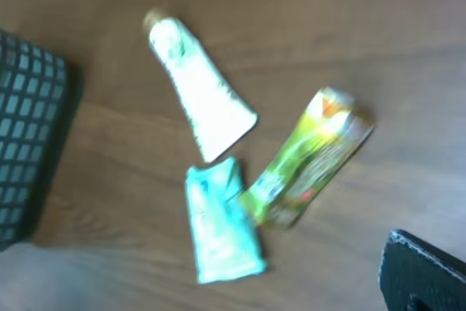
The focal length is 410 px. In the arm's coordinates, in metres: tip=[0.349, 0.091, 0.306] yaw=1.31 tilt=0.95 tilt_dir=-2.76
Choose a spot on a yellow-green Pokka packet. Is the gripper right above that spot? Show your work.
Yellow-green Pokka packet: at (334, 127)
Where the gripper would land: (431, 229)
Offset right in the image ≈ -0.052 m
Offset up in the image ≈ 0.081 m
Image right, in the arm's axes = (cos(yaw), sin(yaw)) = (cos(1.31), sin(1.31)) = (0.258, 0.966)
Image up, in the arm's axes = (-sin(yaw), cos(yaw)) = (-0.966, 0.258)
Move = offset right × image right + offset up × image up = -0.052 × (0.258, 0.966) + 0.081 × (-0.966, 0.258) = (-0.092, -0.029) m
Goal = tip + move = (0.349, 0.091) + (-0.092, -0.029) = (0.257, 0.062) m
Distance to move = √((-0.092)² + (-0.029)²) = 0.096 m
Lined up (within 0.02 m)? 0.096 ≥ 0.02, so no
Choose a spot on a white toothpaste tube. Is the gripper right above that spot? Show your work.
White toothpaste tube: at (223, 117)
Where the gripper would land: (431, 229)
Offset right in the image ≈ -0.190 m
Offset up in the image ≈ 0.119 m
Image right, in the arm's axes = (cos(yaw), sin(yaw)) = (cos(1.31), sin(1.31)) = (0.258, 0.966)
Image up, in the arm's axes = (-sin(yaw), cos(yaw)) = (-0.966, 0.258)
Move = offset right × image right + offset up × image up = -0.190 × (0.258, 0.966) + 0.119 × (-0.966, 0.258) = (-0.164, -0.153) m
Goal = tip + move = (0.349, 0.091) + (-0.164, -0.153) = (0.185, -0.062) m
Distance to move = √((-0.164)² + (-0.153)²) = 0.224 m
Lined up (within 0.02 m)? 0.224 ≥ 0.02, so no
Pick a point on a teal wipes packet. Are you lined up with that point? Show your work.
Teal wipes packet: at (226, 239)
Where the gripper would land: (431, 229)
Offset right in the image ≈ -0.185 m
Offset up in the image ≈ -0.013 m
Image right, in the arm's axes = (cos(yaw), sin(yaw)) = (cos(1.31), sin(1.31)) = (0.258, 0.966)
Image up, in the arm's axes = (-sin(yaw), cos(yaw)) = (-0.966, 0.258)
Move = offset right × image right + offset up × image up = -0.185 × (0.258, 0.966) + (-0.013) × (-0.966, 0.258) = (-0.035, -0.182) m
Goal = tip + move = (0.349, 0.091) + (-0.035, -0.182) = (0.314, -0.091) m
Distance to move = √((-0.035)² + (-0.182)²) = 0.185 m
Lined up (within 0.02 m)? 0.185 ≥ 0.02, so no
